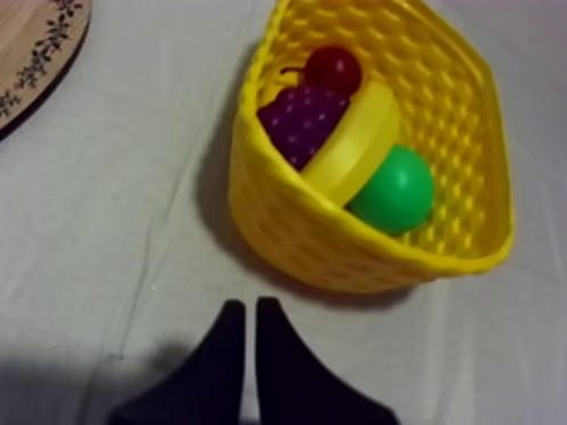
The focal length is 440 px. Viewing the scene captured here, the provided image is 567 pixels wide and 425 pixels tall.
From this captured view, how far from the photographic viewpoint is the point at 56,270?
224 mm

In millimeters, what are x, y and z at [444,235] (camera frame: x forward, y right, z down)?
(292, 112, 16)

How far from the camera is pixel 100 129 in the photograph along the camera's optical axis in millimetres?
269

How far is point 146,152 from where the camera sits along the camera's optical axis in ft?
0.910

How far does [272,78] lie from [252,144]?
17.5 centimetres

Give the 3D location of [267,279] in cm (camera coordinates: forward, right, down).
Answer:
(27.8, -1.0, 4.3)

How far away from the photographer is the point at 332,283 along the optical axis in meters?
0.254

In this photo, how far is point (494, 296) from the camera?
358 millimetres

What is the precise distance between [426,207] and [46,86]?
27.2 cm

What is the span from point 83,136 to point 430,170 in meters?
0.240

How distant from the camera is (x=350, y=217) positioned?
0.610 feet

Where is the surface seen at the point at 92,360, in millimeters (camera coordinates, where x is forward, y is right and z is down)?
(213, -103, 80)

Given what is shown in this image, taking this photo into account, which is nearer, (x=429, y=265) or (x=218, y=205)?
(x=429, y=265)

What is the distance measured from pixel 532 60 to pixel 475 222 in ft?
1.653

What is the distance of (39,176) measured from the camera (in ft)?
0.787

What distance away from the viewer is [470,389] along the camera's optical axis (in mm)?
308

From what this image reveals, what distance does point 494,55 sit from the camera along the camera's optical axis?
554 mm

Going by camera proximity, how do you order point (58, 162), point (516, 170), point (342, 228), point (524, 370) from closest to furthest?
1. point (342, 228)
2. point (58, 162)
3. point (524, 370)
4. point (516, 170)

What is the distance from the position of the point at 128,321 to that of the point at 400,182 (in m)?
0.194

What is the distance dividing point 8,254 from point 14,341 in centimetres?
5.0

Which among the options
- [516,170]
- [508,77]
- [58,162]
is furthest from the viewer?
[508,77]

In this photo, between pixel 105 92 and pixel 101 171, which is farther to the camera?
pixel 105 92
